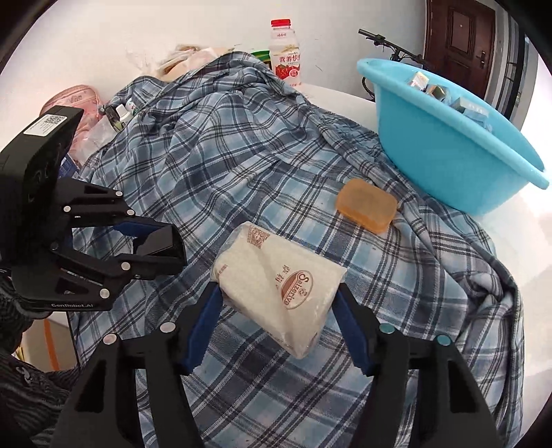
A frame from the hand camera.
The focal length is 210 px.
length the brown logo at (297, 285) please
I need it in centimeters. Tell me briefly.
2.1 cm end to end.

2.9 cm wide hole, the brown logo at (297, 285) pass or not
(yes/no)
Yes.

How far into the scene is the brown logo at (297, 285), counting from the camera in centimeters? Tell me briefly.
10.8 cm.

